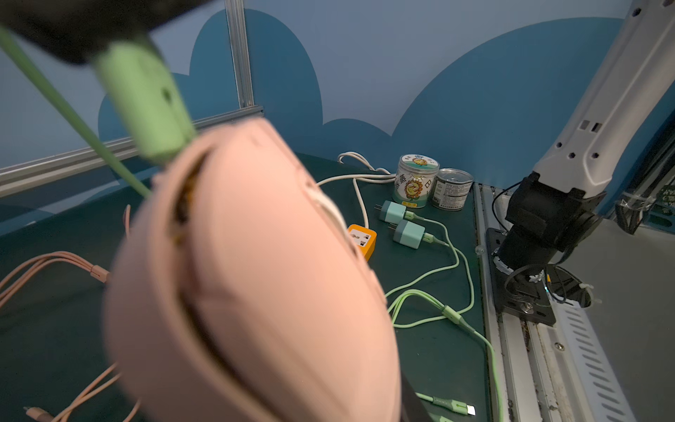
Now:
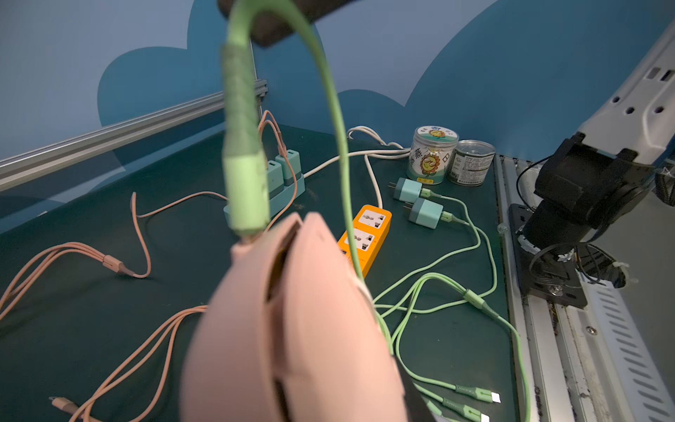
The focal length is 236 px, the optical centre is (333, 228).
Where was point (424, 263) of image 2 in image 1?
[406, 280]
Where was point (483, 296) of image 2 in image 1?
[461, 313]
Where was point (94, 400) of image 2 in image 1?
[71, 410]
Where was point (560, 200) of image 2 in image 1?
[529, 227]
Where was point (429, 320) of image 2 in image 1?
[409, 334]
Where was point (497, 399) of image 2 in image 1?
[472, 411]
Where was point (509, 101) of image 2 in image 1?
[485, 135]
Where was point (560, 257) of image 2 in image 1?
[531, 278]
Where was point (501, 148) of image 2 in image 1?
[479, 177]
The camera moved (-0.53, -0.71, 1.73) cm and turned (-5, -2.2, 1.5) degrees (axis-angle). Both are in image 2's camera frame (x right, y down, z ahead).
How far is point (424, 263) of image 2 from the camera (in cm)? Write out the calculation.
In image 1: (406, 280)
Lens distortion: small
Corrected for the turn = (406, 280) rotated by (5, 2.2, -1.5) degrees = (416, 257)
Shift in x = 416 - 424 = -8 px, too small to triangulate
Depth by eye ≈ 33.3 cm
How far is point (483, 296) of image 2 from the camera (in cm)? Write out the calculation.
In image 1: (461, 313)
Lens distortion: small
Corrected for the turn = (461, 313) rotated by (5, 2.2, -1.5) degrees = (471, 289)
Shift in x = 471 - 483 = -12 px
Pixels from centre = 471 - 333 = 138 px
Depth = (focal length × move right - pixels from centre × move ahead) / shift = (236 × (-0.53) - 138 × 1.73) / (-12) = (-125.08 - 238.74) / (-12) = -363.82 / (-12) = 30.3 cm
